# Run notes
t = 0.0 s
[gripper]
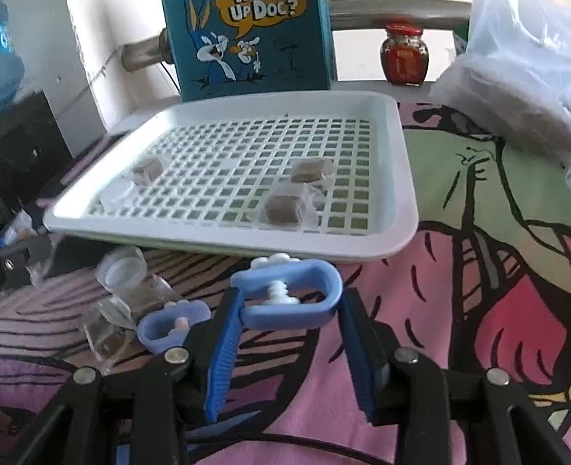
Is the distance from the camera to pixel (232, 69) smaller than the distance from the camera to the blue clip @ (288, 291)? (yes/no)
no
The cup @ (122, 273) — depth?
8.5 in
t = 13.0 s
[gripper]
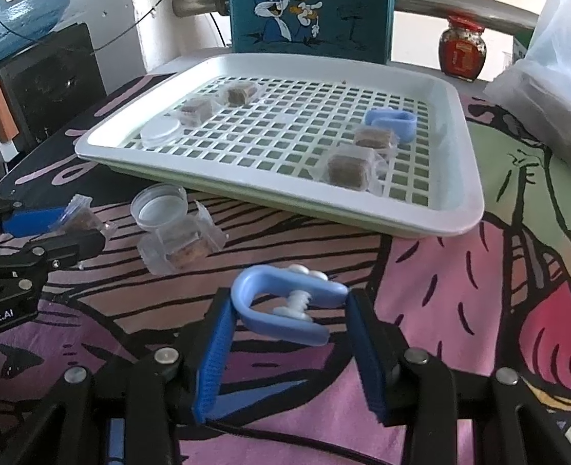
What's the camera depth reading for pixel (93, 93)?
18.3 in
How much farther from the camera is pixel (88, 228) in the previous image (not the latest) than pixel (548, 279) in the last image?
2.4 in
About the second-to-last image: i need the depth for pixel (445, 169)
10.1 in
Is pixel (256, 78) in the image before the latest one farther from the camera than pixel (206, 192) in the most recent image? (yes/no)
yes
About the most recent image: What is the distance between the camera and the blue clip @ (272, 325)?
4.2 in
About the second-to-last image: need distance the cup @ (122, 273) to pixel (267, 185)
5.4 in
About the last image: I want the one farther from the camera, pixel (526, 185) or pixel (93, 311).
pixel (526, 185)
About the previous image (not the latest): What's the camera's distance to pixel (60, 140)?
19.0 in
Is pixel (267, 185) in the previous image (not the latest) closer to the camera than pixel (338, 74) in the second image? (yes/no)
yes
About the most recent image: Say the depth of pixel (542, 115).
9.6 in
